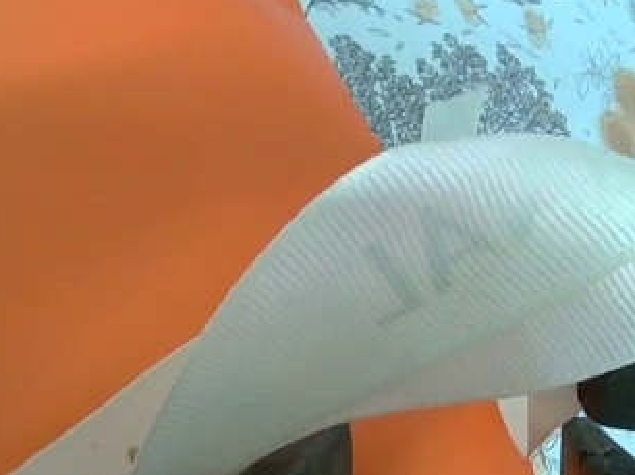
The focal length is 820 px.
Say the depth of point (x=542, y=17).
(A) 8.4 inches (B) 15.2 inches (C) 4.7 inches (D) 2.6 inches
B
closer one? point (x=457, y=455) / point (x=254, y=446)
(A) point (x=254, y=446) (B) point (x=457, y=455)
A
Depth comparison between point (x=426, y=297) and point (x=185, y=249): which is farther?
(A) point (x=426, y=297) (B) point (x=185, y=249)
B
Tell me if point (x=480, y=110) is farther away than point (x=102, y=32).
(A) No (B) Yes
B
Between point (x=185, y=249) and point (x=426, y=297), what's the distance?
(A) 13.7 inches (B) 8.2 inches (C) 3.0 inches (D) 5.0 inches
C
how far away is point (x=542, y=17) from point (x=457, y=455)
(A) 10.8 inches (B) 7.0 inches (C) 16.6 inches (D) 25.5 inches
A
